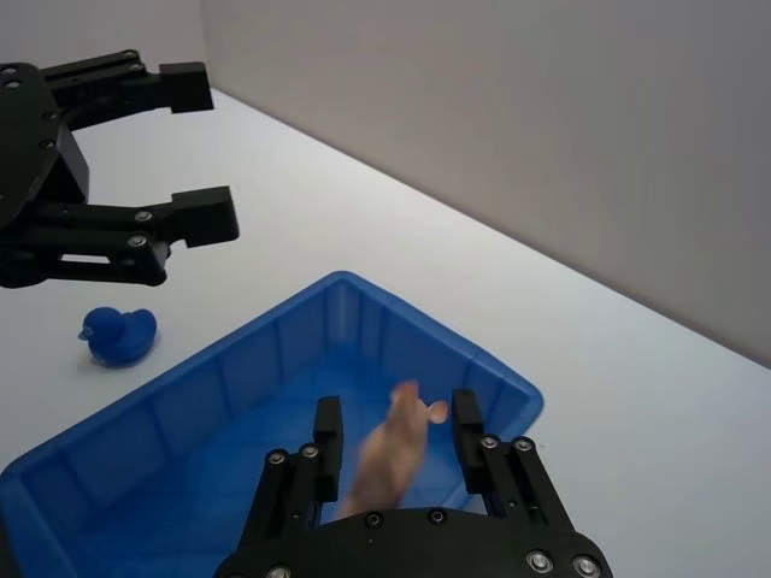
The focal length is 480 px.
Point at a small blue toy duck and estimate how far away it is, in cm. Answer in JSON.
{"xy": [119, 335], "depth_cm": 36.0}
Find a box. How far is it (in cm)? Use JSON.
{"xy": [348, 285], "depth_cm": 35.6}
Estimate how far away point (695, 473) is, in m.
0.33
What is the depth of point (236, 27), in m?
0.74
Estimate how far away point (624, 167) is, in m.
0.43
